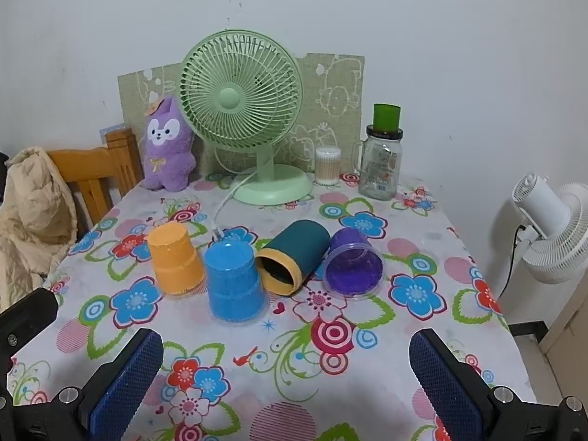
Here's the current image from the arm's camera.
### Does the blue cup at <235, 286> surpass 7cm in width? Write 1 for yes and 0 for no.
0

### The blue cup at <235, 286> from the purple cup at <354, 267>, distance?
~15.0cm.

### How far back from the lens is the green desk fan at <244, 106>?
~41.2cm.

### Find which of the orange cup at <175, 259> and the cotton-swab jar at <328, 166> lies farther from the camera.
The cotton-swab jar.

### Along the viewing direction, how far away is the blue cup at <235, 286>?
~29.7cm.

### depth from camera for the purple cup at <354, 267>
~35.9cm.

